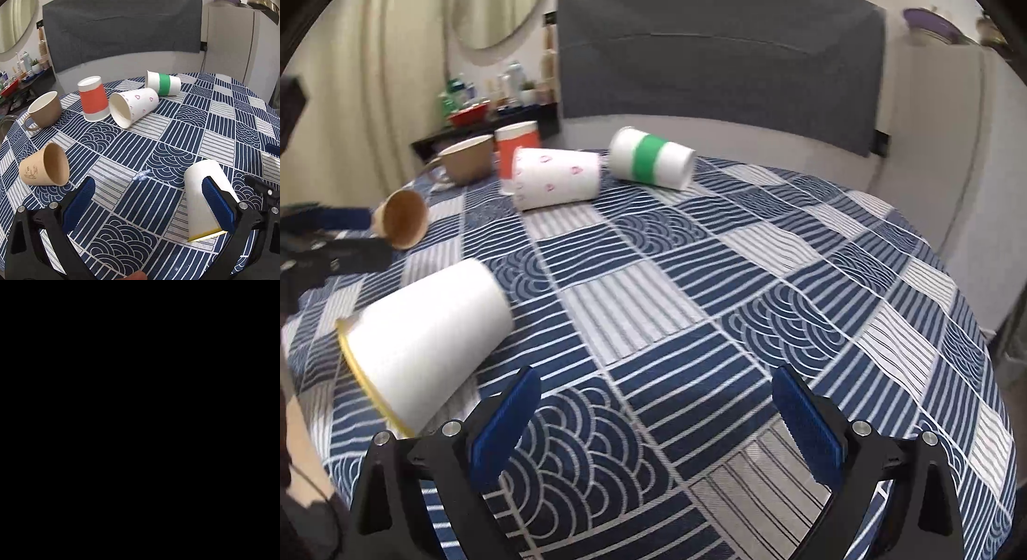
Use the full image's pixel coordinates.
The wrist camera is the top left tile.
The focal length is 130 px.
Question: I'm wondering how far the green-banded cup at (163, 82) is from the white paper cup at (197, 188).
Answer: Approx. 26.8 cm.

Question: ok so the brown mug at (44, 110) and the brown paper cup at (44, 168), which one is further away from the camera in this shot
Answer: The brown mug.

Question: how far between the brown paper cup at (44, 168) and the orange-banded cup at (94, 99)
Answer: Approx. 17.6 cm.

